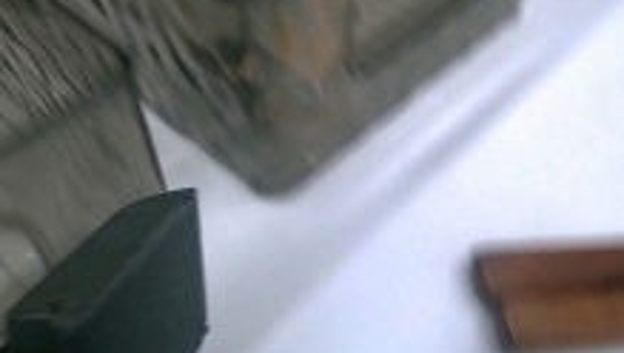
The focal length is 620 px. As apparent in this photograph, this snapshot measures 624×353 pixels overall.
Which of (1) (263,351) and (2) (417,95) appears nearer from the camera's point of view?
(1) (263,351)

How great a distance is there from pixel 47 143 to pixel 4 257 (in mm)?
87

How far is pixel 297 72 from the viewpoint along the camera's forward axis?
0.564 ft

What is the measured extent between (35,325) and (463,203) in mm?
158

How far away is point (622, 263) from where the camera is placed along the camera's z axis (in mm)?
174

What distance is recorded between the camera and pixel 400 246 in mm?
193

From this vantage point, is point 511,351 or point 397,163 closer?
point 511,351

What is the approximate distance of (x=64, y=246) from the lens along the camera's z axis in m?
0.14

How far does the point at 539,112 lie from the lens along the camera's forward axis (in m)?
0.23

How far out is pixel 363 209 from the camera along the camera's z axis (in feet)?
0.67

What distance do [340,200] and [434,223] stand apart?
0.03 m

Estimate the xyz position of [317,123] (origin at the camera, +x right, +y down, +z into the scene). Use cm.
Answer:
(0.2, -1.6, 19.5)

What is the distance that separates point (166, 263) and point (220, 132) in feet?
0.38

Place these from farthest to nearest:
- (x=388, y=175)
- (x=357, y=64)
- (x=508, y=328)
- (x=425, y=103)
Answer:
(x=425, y=103), (x=388, y=175), (x=357, y=64), (x=508, y=328)

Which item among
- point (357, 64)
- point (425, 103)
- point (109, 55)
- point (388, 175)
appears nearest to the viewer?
point (109, 55)

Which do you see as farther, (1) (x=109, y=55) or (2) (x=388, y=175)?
(2) (x=388, y=175)

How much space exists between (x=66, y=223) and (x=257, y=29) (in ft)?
0.20

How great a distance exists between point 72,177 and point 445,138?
13.3 centimetres

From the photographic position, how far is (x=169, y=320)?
87 mm

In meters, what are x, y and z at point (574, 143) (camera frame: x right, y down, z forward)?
(0.096, -0.012, 0.219)

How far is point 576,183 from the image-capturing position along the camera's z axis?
0.679 feet

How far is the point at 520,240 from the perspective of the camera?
193 mm

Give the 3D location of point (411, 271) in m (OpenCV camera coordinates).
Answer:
(0.031, 0.029, 0.187)
